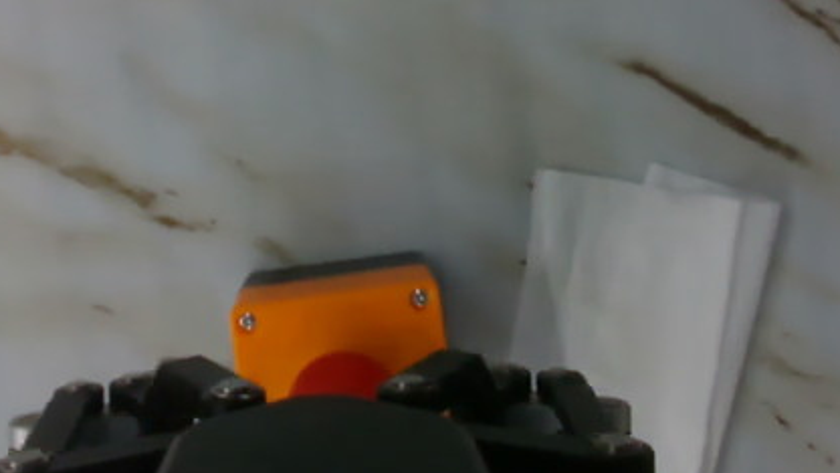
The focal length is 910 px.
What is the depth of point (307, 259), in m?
0.396
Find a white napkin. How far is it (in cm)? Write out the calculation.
Pixel: (635, 308)
Opposite edges: (524, 289), (745, 346)
Span in pixels = sqrt((745 - 524)**2 + (346 - 289)**2) = 228 px
Physical span ~ 9.8 cm
Depth = focal length * physical span / span in pixels = 910 * 9.8 / 228 = 39.1 cm
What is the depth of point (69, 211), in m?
0.395
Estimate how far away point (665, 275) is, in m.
0.396
